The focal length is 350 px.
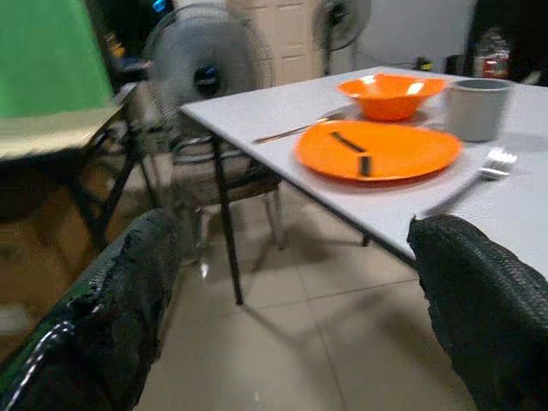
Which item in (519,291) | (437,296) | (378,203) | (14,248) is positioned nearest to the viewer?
(519,291)

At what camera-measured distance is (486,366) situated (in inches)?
2.72

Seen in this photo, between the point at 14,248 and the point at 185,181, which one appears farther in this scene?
the point at 185,181

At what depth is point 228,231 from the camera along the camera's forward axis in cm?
100.6

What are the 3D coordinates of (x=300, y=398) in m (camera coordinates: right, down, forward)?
(0.070, 0.490, 0.860)

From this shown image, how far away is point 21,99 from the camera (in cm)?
92.1

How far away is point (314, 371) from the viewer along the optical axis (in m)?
0.909

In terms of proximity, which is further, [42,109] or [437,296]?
[42,109]

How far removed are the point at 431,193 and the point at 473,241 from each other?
355 millimetres

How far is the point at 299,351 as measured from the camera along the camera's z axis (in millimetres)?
963

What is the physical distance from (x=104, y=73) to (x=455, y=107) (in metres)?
0.865

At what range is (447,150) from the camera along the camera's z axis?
0.456 m

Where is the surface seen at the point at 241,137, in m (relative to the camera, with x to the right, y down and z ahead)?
(-0.056, -0.117, 0.633)

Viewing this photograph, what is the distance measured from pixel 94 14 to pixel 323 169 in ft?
2.874

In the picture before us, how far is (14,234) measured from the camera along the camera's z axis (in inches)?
34.22

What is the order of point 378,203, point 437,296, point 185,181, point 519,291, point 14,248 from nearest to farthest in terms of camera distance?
point 519,291 → point 437,296 → point 378,203 → point 14,248 → point 185,181

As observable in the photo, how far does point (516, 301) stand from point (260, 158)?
0.488m

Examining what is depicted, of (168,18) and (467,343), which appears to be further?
(168,18)

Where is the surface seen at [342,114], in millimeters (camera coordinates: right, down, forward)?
(140, -174, 691)

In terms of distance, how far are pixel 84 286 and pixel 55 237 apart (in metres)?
1.039

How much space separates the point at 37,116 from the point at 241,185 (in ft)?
1.919

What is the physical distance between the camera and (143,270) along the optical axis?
0.075 metres

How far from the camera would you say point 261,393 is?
2.887ft
